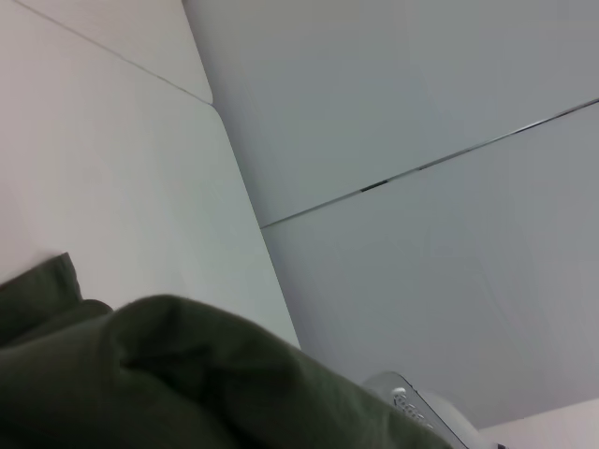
### Distance from the spot at (28,56) to the spot at (531,57) (millimeters)?
639 mm

### Report the depth value at the spot at (38,121). (in millimeters)
445 mm

### depth of the spot at (152,273)
(in millimeters)
522 mm

### For this image, determine the depth of the spot at (531,57). (in millimeters)
791 mm

### I want to know how far the spot at (321,57) is from the spot at (38,121). (in millimeters)
519 mm

### Is it the case that the spot at (321,57) lies farther from the camera than the spot at (133,277)?
Yes

